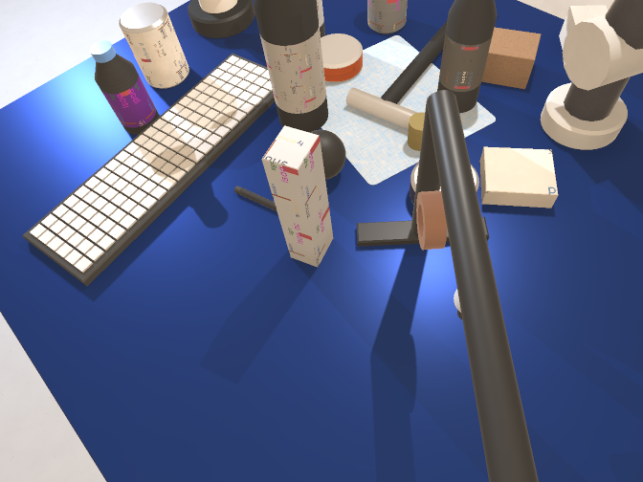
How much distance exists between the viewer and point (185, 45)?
85.1cm

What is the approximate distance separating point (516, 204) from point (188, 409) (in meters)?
0.461

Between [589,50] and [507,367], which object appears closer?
[507,367]

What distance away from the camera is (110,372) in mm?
538

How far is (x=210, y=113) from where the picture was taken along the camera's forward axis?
0.725 m

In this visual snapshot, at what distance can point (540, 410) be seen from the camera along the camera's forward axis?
474mm

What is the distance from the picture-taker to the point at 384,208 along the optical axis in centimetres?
62.2

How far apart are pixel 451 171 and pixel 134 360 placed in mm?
409

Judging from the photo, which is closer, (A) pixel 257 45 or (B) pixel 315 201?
(B) pixel 315 201

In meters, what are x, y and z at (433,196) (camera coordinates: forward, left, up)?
(0.428, -0.102, 0.040)

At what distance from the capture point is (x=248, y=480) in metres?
0.466

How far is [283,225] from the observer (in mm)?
531

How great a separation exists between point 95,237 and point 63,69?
1703mm

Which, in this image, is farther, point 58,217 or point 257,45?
point 257,45

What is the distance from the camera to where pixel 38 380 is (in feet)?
4.127

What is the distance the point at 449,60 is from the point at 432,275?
0.297m

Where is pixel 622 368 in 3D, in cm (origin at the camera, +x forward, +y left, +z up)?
(48.8, -31.2, -13.2)
